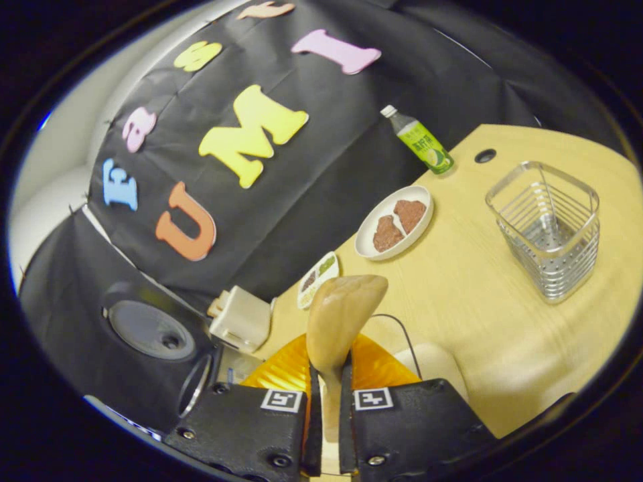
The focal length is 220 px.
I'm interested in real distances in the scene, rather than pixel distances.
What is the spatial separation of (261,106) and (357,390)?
2.600ft

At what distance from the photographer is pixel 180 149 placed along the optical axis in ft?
2.116

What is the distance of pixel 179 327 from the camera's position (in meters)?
0.409

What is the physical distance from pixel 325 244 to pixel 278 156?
0.374m

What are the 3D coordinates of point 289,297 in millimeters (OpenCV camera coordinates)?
(-103, 204, 657)

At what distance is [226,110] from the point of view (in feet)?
1.899

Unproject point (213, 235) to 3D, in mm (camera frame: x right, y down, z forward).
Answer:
(-423, -27, 773)

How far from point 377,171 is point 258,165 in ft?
1.282

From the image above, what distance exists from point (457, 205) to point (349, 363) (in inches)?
14.71

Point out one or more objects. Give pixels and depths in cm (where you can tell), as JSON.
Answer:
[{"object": "wooden spoon", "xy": [339, 322], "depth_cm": 9.2}, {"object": "wire chopstick holder", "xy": [546, 227]}, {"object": "counter", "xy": [480, 294], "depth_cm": 20.0}]

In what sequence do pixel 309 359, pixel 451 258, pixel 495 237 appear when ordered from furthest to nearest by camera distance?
pixel 451 258, pixel 495 237, pixel 309 359

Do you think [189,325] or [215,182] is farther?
[215,182]

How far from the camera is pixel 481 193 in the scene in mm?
302

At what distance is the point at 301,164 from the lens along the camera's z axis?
0.640m

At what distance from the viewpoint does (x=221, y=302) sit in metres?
0.580

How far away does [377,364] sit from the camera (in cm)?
9.2

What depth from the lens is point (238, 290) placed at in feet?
2.105

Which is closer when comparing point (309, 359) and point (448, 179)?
point (309, 359)
